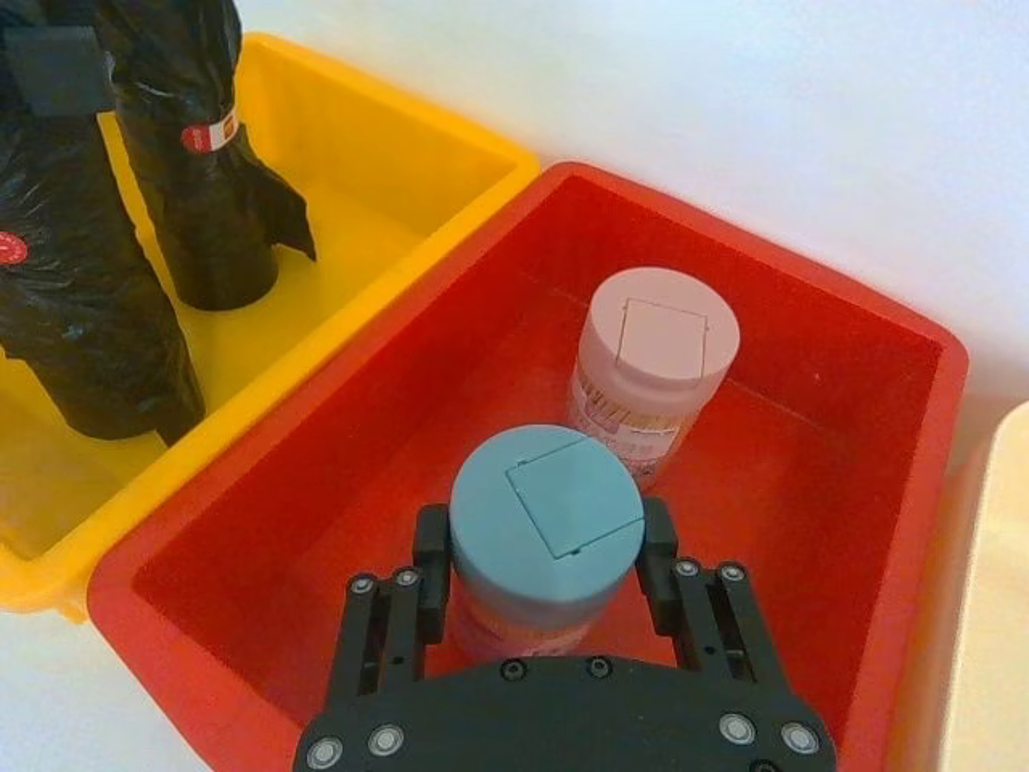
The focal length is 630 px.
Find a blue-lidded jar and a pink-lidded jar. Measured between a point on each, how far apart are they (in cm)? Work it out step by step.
Blue-lidded jar: at (544, 515), depth ≈ 14.8 cm
Pink-lidded jar: at (650, 362), depth ≈ 19.4 cm
Difference in the image plane ≈ 5.1 cm
Depth difference = 19.4 - 14.8 = 4.6 cm
Straight-line distance = √(difference in the image plane² + depth difference²) = √(5.1² + 4.6²) = 6.9 cm
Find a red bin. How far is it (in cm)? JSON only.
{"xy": [836, 372], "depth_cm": 26.0}
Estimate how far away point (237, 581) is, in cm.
19.5
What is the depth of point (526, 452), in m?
0.156
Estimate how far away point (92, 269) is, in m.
0.183
